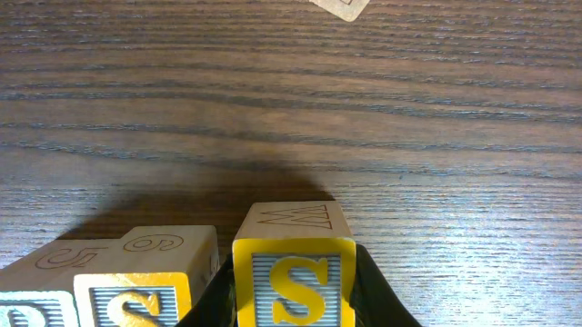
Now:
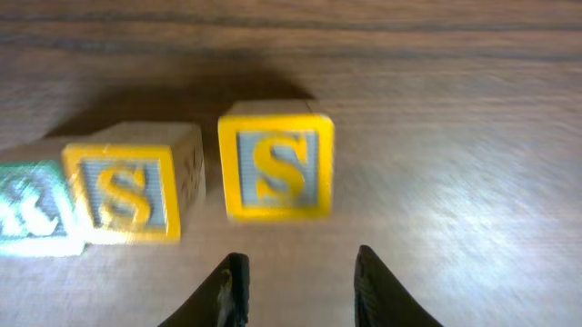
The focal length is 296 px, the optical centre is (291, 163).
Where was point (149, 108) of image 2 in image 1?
[163, 213]
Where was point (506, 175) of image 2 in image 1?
[531, 290]
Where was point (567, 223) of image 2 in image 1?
out of view
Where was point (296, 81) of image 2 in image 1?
[315, 193]
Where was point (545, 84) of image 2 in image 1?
[566, 202]
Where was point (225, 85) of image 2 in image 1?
[243, 195]
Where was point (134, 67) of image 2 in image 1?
[152, 174]
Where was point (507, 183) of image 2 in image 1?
[534, 298]
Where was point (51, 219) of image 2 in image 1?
out of view
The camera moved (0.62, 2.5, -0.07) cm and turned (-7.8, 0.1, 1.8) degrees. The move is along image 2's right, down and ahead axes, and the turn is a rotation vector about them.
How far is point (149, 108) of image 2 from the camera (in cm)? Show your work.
Match in image 1: (163, 213)
Lens distortion: small
Corrected for the turn = (163, 213) rotated by (7.8, -0.1, -1.8) degrees = (165, 176)
Parallax in y = 176 - 108 = 68 px
Pixels from centre = 176 - 163 = 13 px
Depth = (focal length × move down - pixels from centre × move ahead) / parallax = (296 × 2.5 - 13 × (-0.07)) / 68 = (740 - (-0.91)) / 68 = 740.91 / 68 = 10.9 cm
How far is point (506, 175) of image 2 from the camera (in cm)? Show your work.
Match in image 1: (531, 290)
Lens distortion: small
Corrected for the turn = (531, 290) rotated by (7.8, -0.1, -1.8) degrees = (522, 237)
Parallax in y = 237 - 175 = 62 px
Pixels from centre = 237 - 163 = 74 px
Depth = (focal length × move down - pixels from centre × move ahead) / parallax = (296 × 2.5 - 74 × (-0.07)) / 62 = (740 - (-5.18)) / 62 = 745.18 / 62 = 12.0 cm
